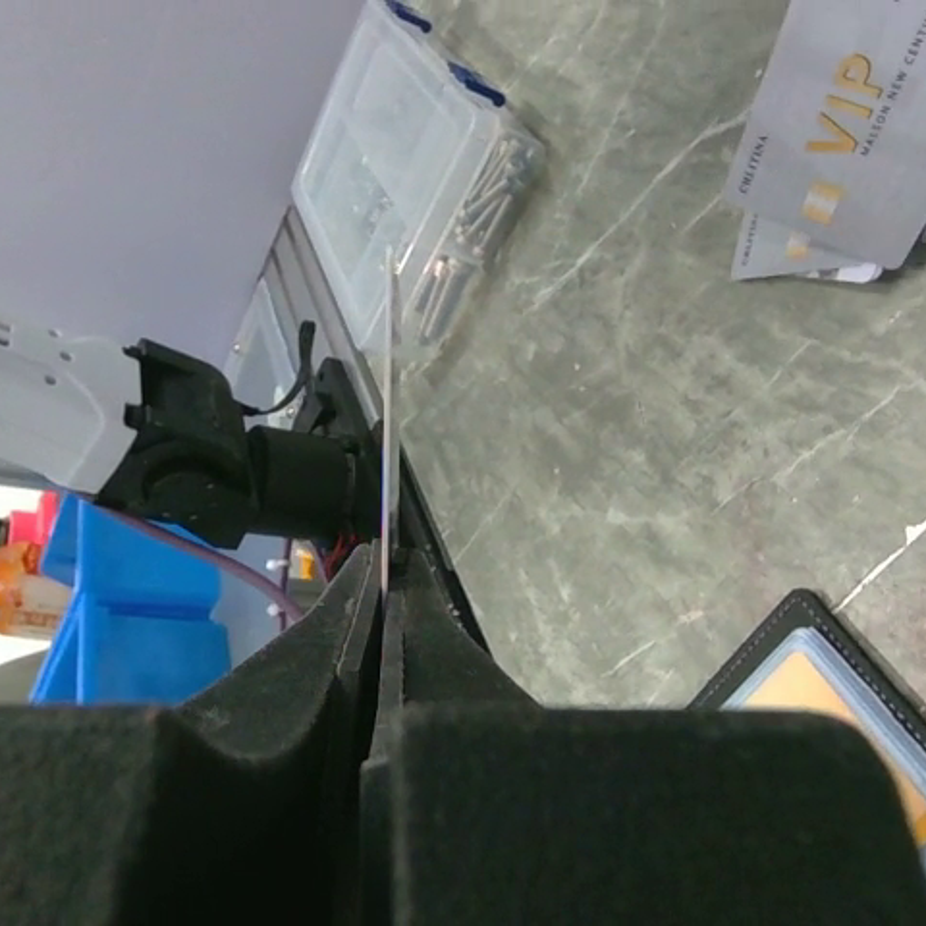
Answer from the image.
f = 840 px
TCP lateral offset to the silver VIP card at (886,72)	4.7 in to the right
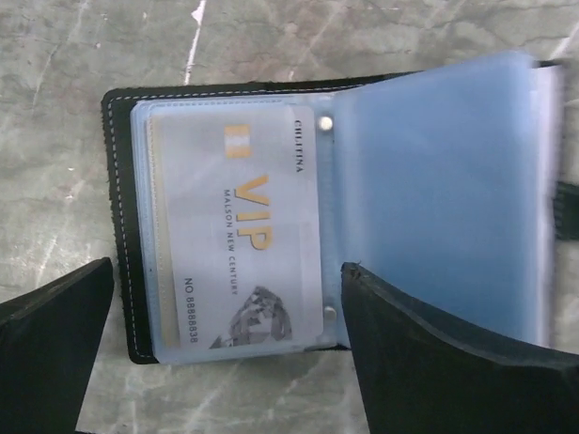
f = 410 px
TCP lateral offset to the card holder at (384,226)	2.2 in to the right
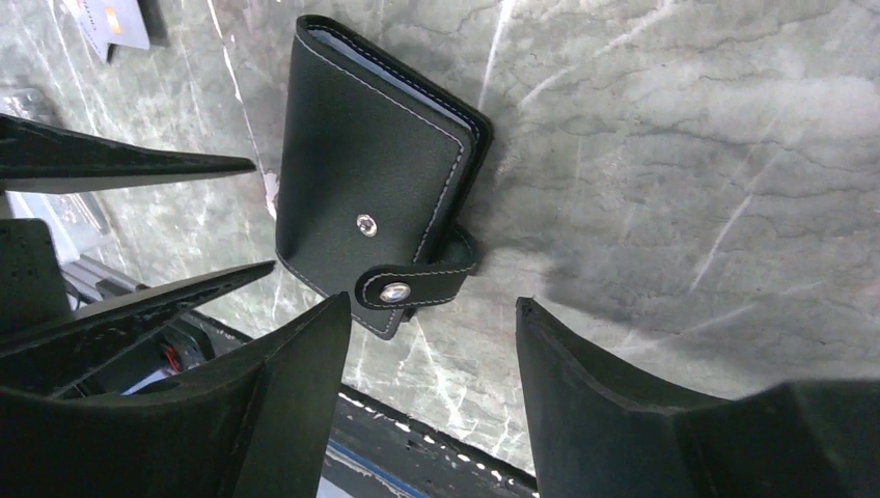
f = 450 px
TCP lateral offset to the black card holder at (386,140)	0.5 in to the left
